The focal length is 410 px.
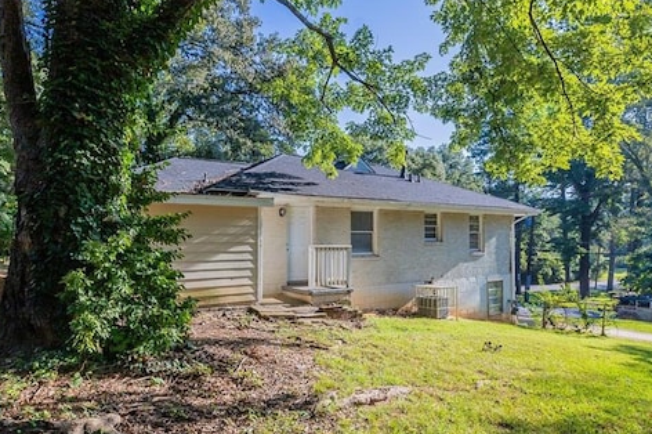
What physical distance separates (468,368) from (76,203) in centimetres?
564

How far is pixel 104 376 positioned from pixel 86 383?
24cm

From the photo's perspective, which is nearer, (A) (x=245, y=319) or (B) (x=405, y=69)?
(A) (x=245, y=319)

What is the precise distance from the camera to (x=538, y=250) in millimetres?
36926

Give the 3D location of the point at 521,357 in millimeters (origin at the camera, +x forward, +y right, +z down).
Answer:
(7102, 3297, 2401)

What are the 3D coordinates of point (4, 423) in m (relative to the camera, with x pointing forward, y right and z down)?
(2.91, -2.48, 1.59)

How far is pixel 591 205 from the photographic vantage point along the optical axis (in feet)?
114

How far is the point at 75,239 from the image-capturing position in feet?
14.3

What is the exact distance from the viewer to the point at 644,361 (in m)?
7.99

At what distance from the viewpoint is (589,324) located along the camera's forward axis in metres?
13.0

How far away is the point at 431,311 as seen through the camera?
481 inches

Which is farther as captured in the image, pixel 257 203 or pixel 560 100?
pixel 257 203

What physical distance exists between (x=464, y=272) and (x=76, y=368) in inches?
518

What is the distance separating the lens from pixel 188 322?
16.0ft

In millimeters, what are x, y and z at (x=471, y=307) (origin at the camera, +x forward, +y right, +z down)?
(15189, 5248, 3331)

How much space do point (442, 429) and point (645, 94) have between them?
6448 mm

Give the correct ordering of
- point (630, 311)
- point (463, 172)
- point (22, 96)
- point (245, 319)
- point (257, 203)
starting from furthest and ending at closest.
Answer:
point (463, 172), point (630, 311), point (257, 203), point (245, 319), point (22, 96)

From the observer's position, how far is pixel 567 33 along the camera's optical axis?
7.15 meters

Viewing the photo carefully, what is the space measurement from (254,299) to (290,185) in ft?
10.4

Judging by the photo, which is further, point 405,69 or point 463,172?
point 463,172

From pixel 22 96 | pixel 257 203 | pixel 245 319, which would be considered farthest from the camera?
pixel 257 203

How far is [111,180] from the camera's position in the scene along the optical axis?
4712 mm

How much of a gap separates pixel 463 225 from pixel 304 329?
9.23 m
